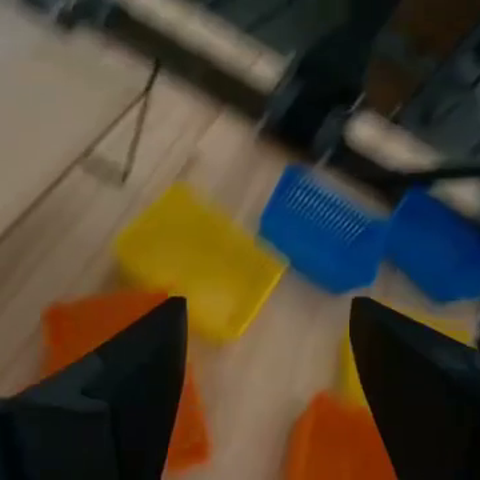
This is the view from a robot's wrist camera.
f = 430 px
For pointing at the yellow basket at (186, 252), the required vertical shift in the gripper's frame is down.
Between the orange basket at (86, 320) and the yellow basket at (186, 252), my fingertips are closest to the orange basket.
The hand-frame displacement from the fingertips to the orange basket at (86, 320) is 14.3 cm left, 13.9 cm down and 24.0 cm forward.
